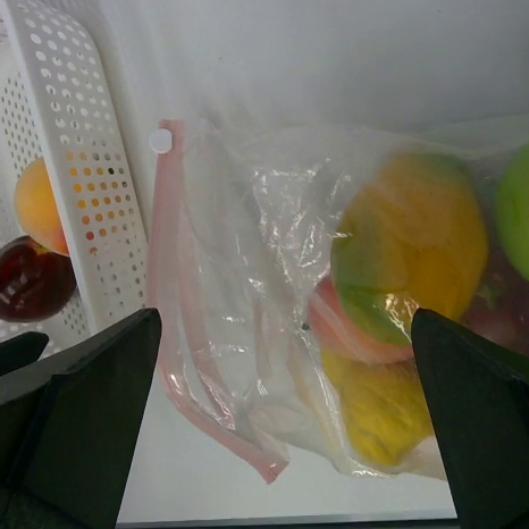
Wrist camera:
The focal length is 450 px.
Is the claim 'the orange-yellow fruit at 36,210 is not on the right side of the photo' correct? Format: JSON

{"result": "yes"}

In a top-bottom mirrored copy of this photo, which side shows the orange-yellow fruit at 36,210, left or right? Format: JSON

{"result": "left"}

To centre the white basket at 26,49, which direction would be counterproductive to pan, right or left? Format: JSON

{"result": "right"}

